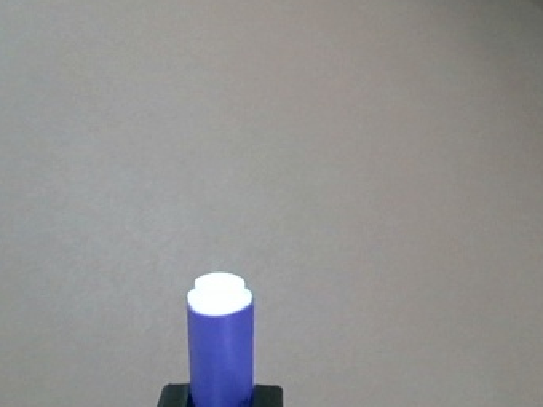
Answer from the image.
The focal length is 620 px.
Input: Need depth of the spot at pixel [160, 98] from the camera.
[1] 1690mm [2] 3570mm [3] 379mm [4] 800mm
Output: [3] 379mm
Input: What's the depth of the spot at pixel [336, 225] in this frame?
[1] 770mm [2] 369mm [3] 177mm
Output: [2] 369mm
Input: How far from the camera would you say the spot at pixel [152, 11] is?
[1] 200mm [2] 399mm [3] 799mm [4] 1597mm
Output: [2] 399mm
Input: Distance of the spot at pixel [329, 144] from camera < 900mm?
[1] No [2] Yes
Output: [2] Yes
